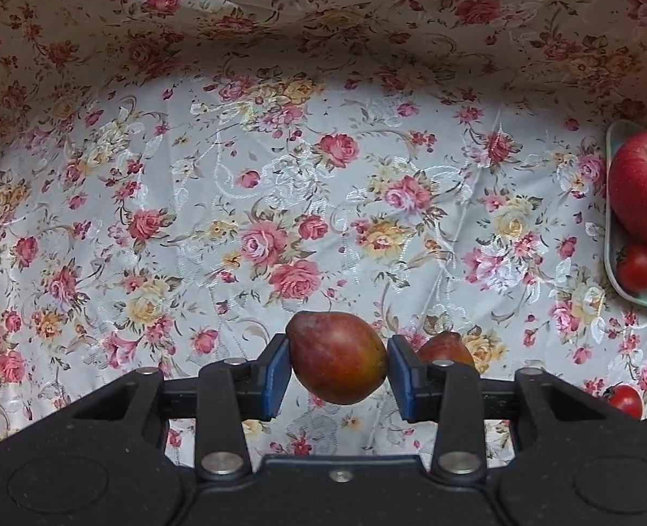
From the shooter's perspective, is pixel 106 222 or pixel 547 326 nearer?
pixel 547 326

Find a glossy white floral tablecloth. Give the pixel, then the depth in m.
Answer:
[231, 201], 0.245 m

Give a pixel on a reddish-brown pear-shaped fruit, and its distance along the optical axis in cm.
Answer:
[338,357], 12.7 cm

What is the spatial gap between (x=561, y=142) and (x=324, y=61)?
0.600 ft

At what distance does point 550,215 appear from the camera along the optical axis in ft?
0.768

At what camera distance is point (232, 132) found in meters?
0.255

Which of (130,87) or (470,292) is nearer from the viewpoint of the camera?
(470,292)

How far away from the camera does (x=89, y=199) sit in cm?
25.2

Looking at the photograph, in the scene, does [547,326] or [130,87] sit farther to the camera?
[130,87]

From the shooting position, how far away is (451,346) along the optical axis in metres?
0.196

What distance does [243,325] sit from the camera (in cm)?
22.8

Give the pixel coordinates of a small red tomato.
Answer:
[625,400]

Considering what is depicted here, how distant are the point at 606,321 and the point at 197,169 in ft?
0.954

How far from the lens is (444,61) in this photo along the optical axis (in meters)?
0.255

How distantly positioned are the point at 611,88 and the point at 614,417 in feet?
0.889

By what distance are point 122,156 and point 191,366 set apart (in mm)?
156

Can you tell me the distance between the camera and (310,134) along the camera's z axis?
252 millimetres

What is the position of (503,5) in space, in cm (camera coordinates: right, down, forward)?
(10.6, -15.3, 18.7)

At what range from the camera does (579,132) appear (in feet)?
0.805

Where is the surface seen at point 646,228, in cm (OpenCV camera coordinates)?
(19.7, -2.0, 18.8)
